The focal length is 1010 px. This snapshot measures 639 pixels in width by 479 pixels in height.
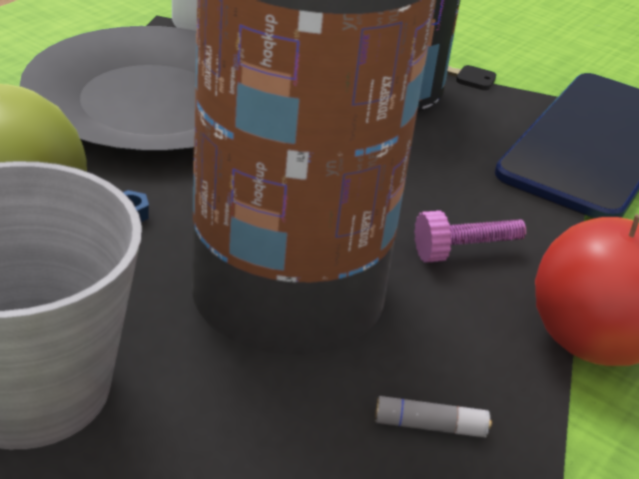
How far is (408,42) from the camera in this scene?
354mm

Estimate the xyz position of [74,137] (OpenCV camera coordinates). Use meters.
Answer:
(-0.108, -0.045, 0.445)

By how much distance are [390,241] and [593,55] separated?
338 mm

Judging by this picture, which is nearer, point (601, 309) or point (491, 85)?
point (601, 309)

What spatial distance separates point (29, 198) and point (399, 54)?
6.02 inches

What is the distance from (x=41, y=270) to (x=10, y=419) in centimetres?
6.9

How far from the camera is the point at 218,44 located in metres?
0.356

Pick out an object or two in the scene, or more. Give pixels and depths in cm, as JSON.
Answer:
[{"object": "plate", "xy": [122, 85], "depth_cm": 58.7}, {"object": "bolt", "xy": [442, 235], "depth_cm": 47.0}, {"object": "battery", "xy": [432, 416], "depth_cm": 39.1}, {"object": "cup", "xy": [14, 264], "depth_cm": 40.1}]

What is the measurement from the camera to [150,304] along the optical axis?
44.2cm

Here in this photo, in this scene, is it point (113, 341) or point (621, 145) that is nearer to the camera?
point (113, 341)

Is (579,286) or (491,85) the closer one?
(579,286)

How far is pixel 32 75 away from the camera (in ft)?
1.859

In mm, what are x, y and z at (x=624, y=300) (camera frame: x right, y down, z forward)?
(121, 24, 399)

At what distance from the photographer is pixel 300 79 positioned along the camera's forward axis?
0.347m

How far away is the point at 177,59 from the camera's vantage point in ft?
2.011

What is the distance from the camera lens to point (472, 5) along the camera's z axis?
0.740 m

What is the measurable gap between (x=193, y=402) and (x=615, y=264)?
17.7 centimetres

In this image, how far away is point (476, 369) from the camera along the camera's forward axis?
0.428m
